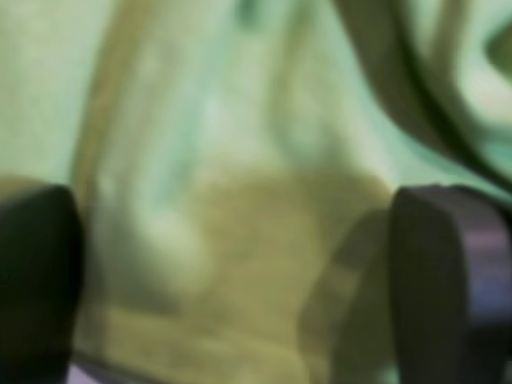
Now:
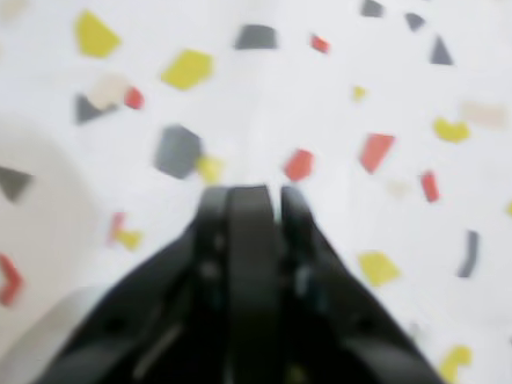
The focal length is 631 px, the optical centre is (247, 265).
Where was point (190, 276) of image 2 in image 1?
on the gripper
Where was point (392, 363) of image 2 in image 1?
on the gripper
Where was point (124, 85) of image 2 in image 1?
out of view
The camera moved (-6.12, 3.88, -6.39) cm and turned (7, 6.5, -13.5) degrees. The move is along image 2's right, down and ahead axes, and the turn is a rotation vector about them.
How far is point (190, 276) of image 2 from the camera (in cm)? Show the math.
Same point in image 1: it moves with the camera, so can't triangulate
Depth by eye ≈ 9.8 cm
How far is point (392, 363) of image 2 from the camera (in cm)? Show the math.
Same point in image 1: it moves with the camera, so can't triangulate
Depth by eye ≈ 7.9 cm
